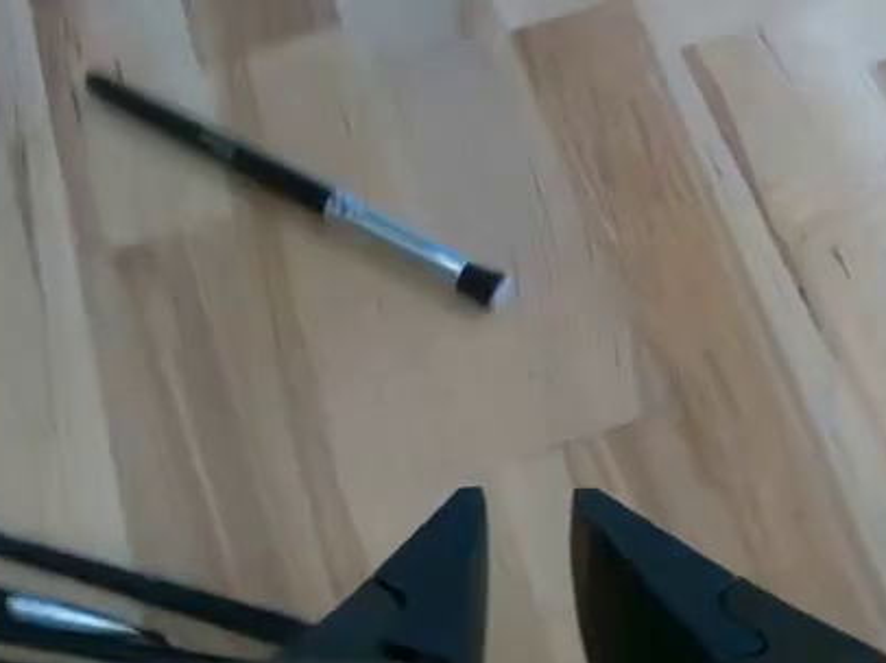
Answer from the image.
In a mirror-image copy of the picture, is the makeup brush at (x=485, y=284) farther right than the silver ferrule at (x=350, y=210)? No
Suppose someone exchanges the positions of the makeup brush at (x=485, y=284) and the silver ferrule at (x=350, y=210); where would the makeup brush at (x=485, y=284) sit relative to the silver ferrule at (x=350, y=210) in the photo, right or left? Left
